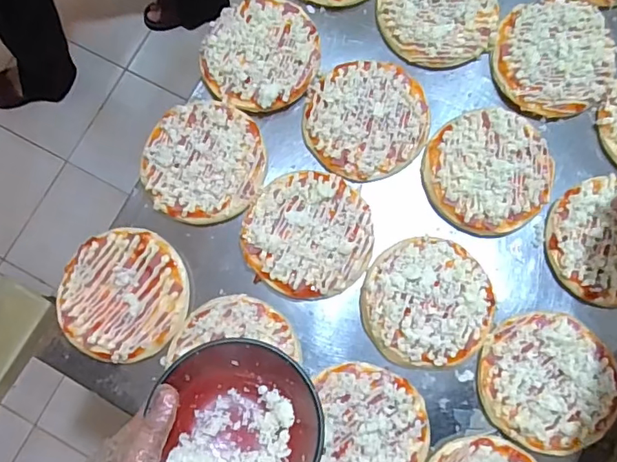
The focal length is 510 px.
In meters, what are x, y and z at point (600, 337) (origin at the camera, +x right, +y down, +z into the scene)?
(0.338, 0.123, 0.590)

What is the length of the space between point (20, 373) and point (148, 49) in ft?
3.206

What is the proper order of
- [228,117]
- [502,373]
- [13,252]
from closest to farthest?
[502,373] → [228,117] → [13,252]

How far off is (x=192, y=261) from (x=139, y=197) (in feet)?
0.343

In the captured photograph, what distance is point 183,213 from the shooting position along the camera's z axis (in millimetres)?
601

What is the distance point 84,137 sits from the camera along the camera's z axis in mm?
1449

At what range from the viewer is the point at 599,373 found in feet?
1.795

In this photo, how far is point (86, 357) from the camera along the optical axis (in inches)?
23.07

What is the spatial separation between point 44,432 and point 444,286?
118.6 cm

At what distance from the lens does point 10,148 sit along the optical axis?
1.433m

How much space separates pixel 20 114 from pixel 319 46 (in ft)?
3.821

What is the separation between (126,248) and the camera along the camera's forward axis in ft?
1.958

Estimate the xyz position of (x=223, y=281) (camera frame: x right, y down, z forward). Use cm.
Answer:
(-10.0, 5.9, 59.9)

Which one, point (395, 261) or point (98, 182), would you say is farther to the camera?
point (98, 182)

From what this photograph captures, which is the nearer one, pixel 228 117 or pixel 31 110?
pixel 228 117

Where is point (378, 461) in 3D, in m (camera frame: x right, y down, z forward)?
(0.074, 0.243, 0.537)

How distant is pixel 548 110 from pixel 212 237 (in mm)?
435

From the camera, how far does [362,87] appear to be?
62.4cm

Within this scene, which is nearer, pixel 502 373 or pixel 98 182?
pixel 502 373

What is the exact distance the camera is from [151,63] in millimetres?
1563

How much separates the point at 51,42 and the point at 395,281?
43.23 inches

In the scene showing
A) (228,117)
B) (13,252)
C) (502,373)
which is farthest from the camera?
(13,252)

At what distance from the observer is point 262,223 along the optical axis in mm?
589
